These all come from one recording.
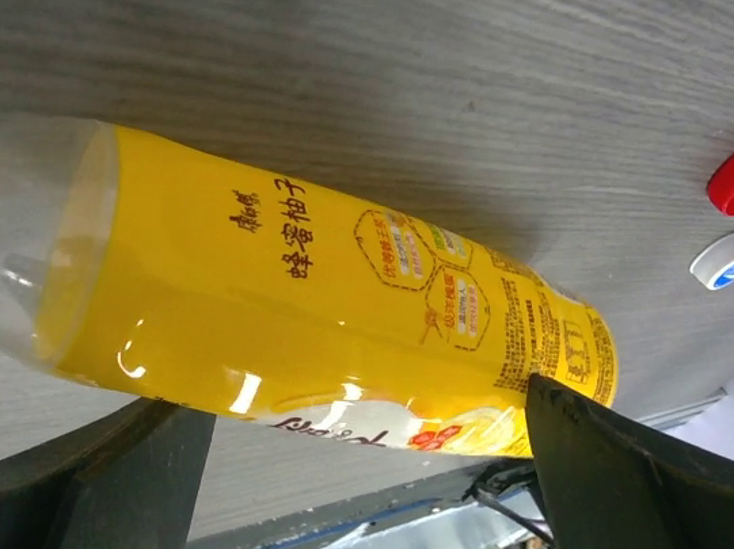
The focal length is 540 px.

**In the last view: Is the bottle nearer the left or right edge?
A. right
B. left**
B

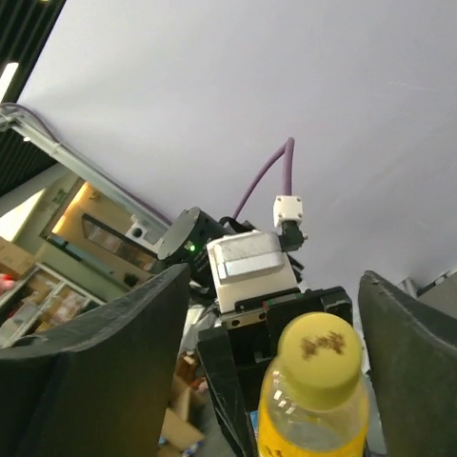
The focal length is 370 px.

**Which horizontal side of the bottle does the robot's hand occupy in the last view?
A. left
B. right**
A

